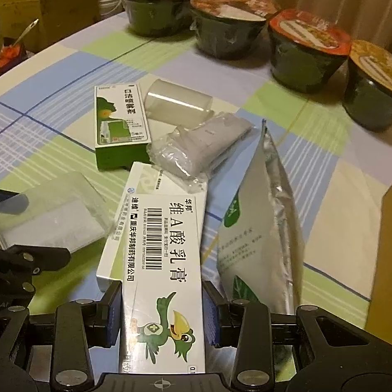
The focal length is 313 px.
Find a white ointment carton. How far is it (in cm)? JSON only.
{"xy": [163, 259], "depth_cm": 14.1}
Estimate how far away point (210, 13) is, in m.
0.39
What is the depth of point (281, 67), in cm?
40.4
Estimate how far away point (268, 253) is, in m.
0.18
